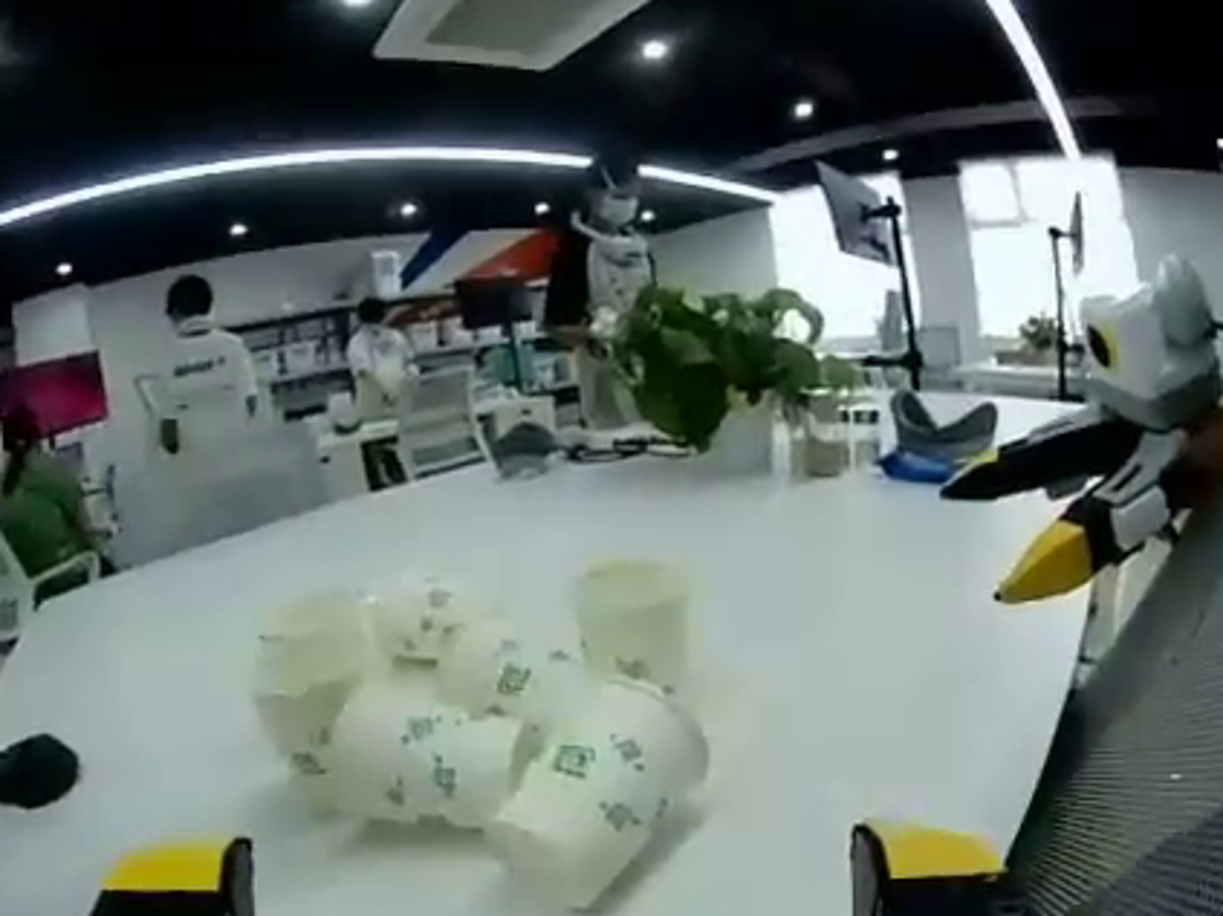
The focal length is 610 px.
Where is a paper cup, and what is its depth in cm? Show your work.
Location: (628, 599)
Opposite edges: (578, 623), (685, 627)
Size in pixels = sqrt((685 - 578)^2 + (627 - 623)^2) = 107 px
Real size: about 5.8 cm
Depth = focal length * real size / size in pixels = 610 * 5.8 / 107 = 33.1 cm
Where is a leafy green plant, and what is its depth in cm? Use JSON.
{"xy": [692, 359], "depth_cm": 79.4}
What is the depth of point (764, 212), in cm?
535.1
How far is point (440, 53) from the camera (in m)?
2.097
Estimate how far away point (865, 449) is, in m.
0.845
